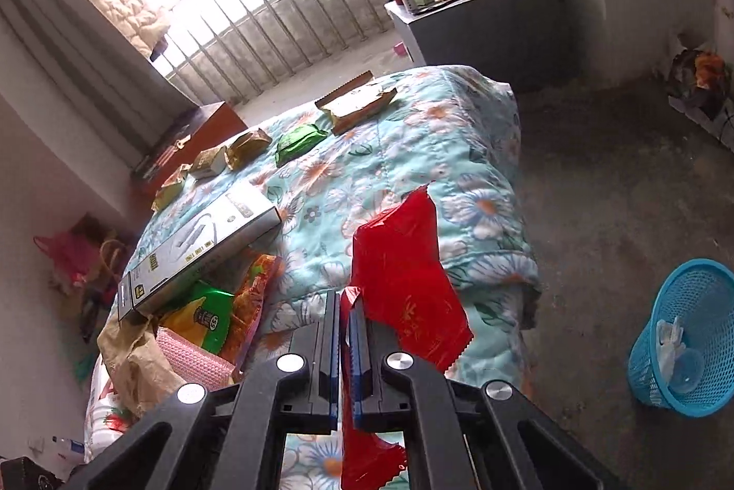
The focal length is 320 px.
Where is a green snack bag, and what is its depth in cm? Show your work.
Location: (302, 137)
Edges: (275, 154), (319, 128)
Size in pixels = √((319 - 275)² + (154 - 128)²) = 51 px
Real size ≈ 6.6 cm
Depth = focal length · real size / size in pixels = 320 · 6.6 / 51 = 41.4 cm
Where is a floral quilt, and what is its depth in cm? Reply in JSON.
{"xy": [449, 130], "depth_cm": 30.0}
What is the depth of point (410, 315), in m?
0.117
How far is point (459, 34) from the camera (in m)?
0.796
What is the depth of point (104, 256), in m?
1.090
